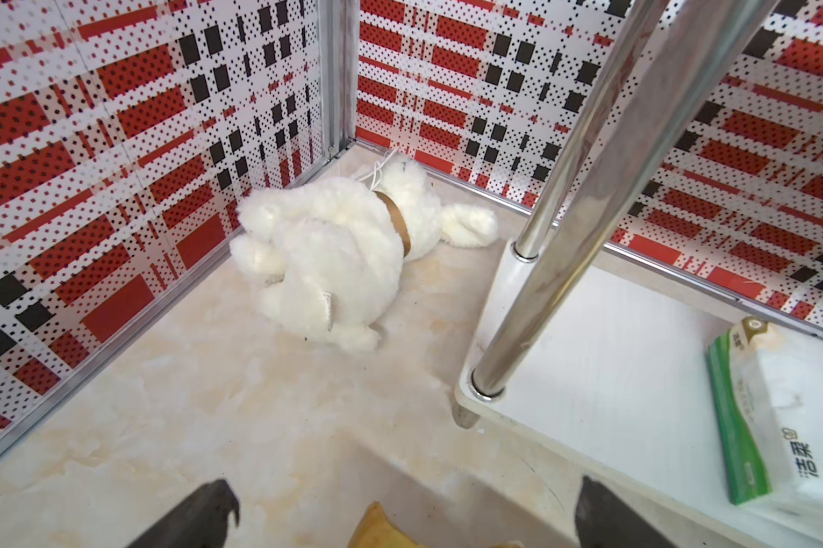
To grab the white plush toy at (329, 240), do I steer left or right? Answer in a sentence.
The lateral correction needed for the white plush toy is to the left.
